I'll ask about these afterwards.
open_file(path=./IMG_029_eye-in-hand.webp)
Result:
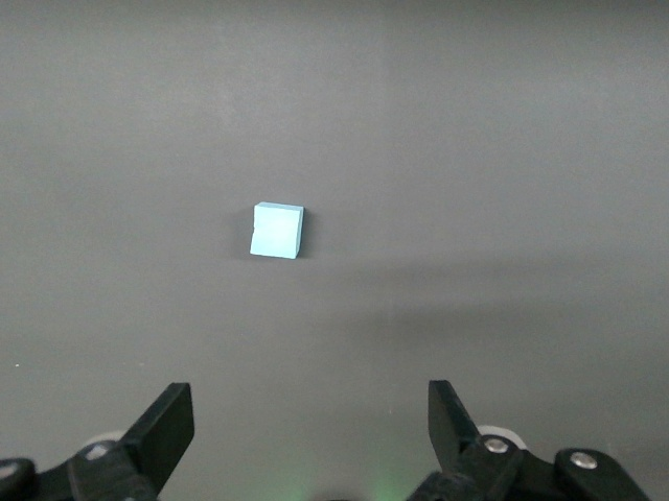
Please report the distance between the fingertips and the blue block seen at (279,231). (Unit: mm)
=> Roughly 366 millimetres.
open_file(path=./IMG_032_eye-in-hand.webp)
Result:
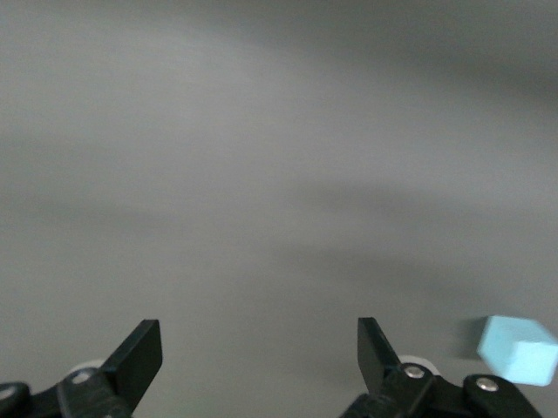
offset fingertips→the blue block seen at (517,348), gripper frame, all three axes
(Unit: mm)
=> 307 millimetres right / 132 millimetres down / 249 millimetres forward.
